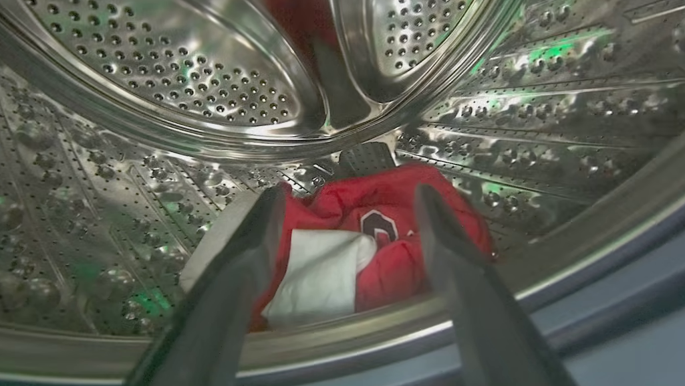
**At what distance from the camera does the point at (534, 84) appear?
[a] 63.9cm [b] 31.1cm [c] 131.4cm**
b

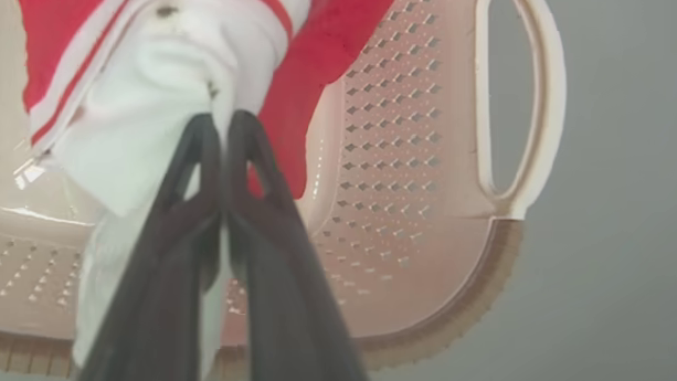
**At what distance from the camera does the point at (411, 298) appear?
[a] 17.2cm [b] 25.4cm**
b

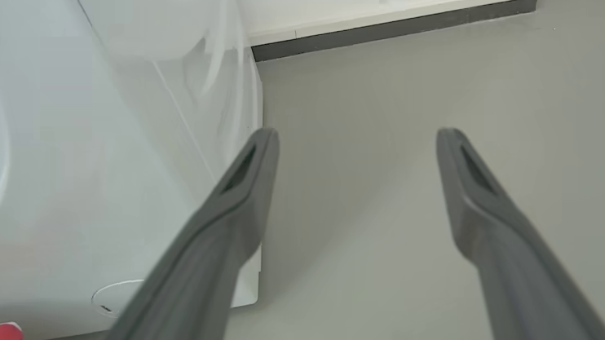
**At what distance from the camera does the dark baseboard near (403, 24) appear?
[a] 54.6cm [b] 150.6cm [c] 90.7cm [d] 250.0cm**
c

